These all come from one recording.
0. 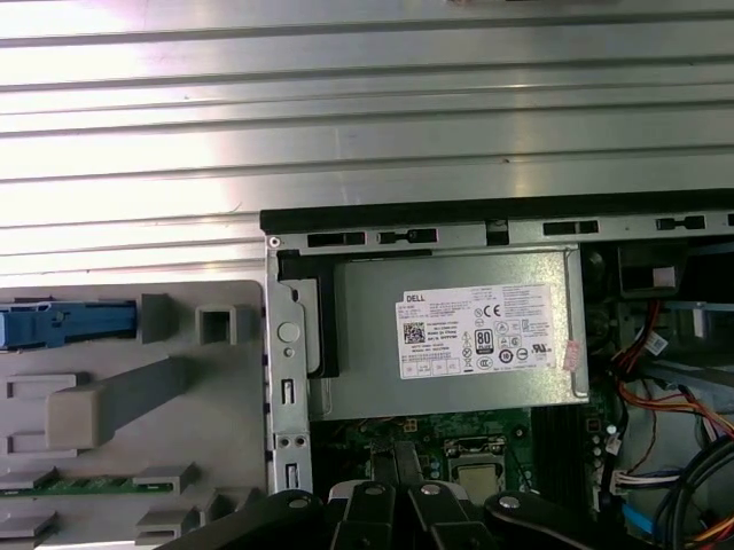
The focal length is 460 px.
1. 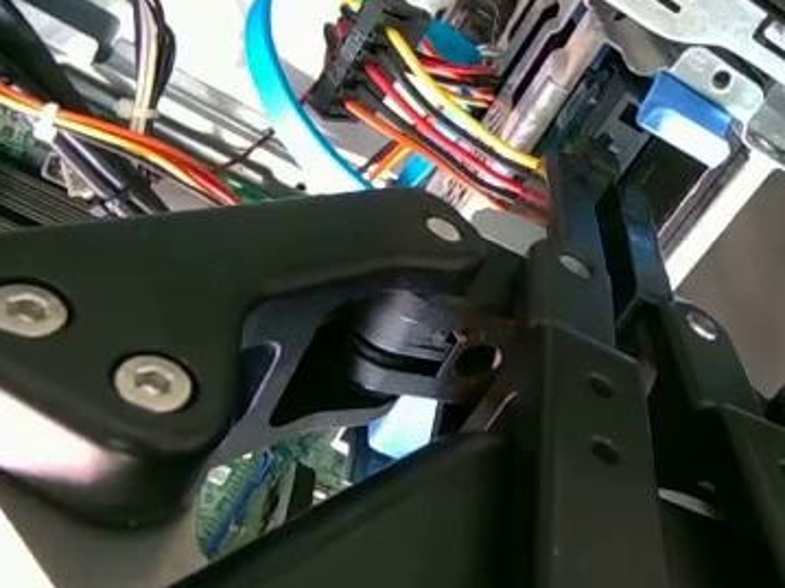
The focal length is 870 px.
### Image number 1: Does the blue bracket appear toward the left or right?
Right.

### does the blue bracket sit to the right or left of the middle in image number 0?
Left.

